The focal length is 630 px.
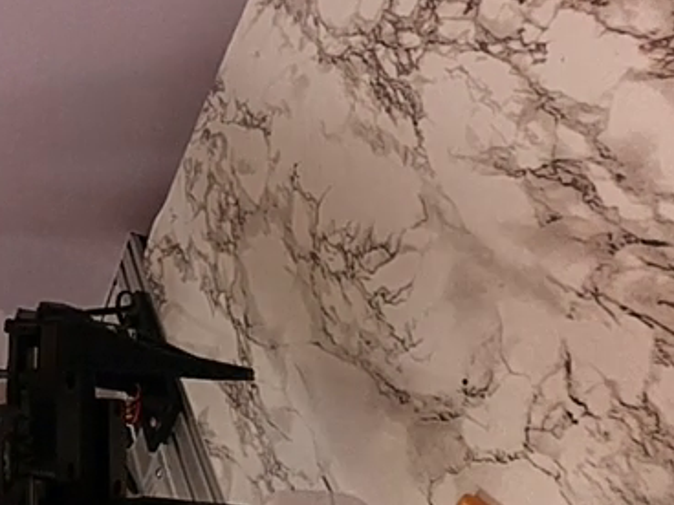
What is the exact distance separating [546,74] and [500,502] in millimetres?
195

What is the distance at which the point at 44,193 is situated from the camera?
0.699m

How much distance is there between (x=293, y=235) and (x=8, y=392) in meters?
0.243

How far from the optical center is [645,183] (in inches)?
9.07

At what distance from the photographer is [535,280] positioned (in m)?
0.268

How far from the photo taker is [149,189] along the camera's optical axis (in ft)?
2.470

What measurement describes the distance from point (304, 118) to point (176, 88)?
0.984 feet

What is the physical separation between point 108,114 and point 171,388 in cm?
33.9

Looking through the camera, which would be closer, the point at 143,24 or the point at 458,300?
the point at 458,300

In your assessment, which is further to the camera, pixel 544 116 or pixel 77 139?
pixel 77 139

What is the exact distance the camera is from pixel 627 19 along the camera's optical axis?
24.9cm

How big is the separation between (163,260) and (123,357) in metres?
0.428

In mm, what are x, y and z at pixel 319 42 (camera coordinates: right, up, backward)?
(-11, 164, -477)

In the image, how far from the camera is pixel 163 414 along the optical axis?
1.781 ft

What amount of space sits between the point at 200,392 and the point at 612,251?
372mm

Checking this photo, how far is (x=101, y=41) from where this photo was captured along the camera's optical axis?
64.5cm

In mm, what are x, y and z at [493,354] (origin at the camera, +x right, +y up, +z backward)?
(71, -45, -277)

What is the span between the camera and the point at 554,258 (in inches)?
10.29

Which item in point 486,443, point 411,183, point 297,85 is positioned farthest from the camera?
point 297,85

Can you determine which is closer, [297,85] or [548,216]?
[548,216]

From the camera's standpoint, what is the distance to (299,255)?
43.2 cm

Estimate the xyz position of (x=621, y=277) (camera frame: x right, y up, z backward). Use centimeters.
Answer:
(11.2, -0.9, -23.2)

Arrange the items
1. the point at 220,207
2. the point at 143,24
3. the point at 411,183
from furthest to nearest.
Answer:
the point at 143,24 → the point at 220,207 → the point at 411,183
